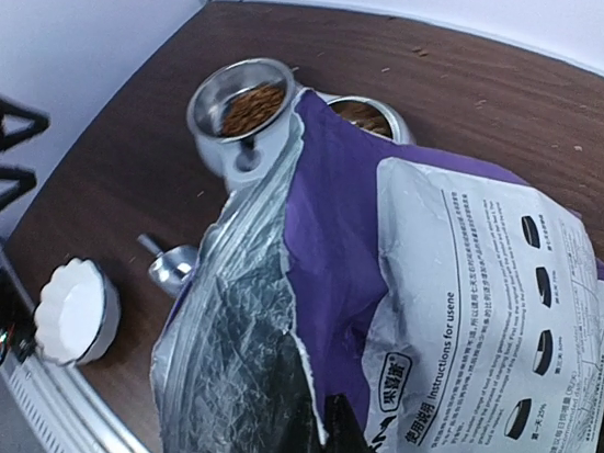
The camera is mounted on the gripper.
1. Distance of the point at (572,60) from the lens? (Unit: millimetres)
409 millimetres
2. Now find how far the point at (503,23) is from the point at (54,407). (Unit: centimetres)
84.9 centimetres
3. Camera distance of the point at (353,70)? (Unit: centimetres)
49.7 centimetres
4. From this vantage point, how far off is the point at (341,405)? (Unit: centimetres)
8.5 centimetres
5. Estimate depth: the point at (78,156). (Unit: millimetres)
595 millimetres
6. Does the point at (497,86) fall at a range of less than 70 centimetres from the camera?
Yes
